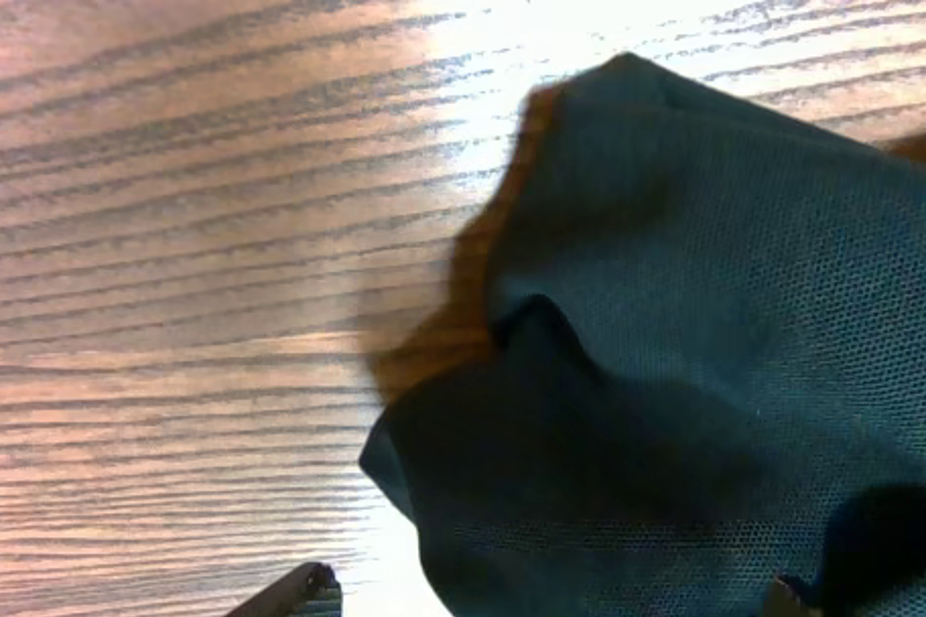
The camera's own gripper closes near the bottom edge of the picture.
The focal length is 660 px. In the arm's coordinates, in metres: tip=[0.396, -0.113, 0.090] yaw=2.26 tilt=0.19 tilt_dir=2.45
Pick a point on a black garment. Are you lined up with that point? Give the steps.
Black garment: at (825, 331)
Going straight down, the gripper lands at: (501, 404)
Offset right in the picture ≈ 0.053 m
Offset up in the picture ≈ 0.030 m
Picture right, in the arm's axes = (cos(yaw), sin(yaw)) = (cos(2.26), sin(2.26)) = (-0.636, 0.772)
Picture up, in the arm's axes = (-sin(yaw), cos(yaw)) = (-0.772, -0.636)
Move = offset right × picture right + offset up × picture up = 0.053 × (-0.636, 0.772) + 0.030 × (-0.772, -0.636) = (-0.057, 0.022) m
Goal = tip + move = (0.396, -0.113) + (-0.057, 0.022) = (0.339, -0.091) m
Length of the move = √((-0.057)² + 0.022²) = 0.061 m
Lined up (within 0.02 m)? 0.061 ≥ 0.02, so no
